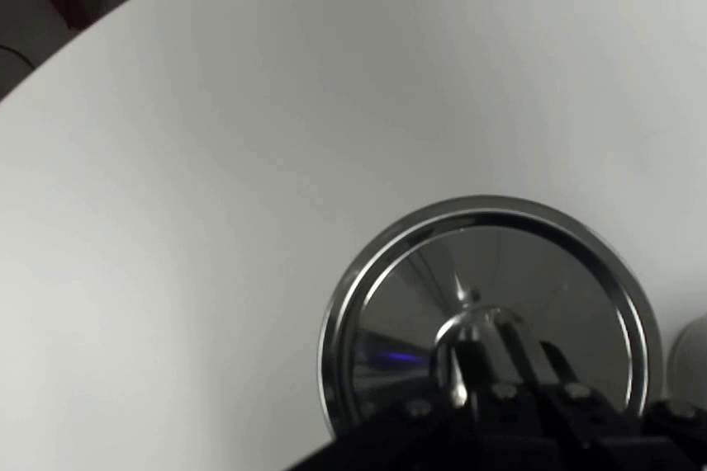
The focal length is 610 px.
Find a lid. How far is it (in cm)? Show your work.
Pixel: (482, 250)
Edges: (324, 320), (646, 299)
Apparent span = √((646 − 324)² + (320 − 299)²) = 323 px
Real span ≈ 10.5 cm
Depth = focal length × real span / apparent span = 610 × 10.5 / 323 = 19.8 cm
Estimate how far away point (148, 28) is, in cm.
34.6
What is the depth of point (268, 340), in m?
0.319
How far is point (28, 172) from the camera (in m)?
0.332
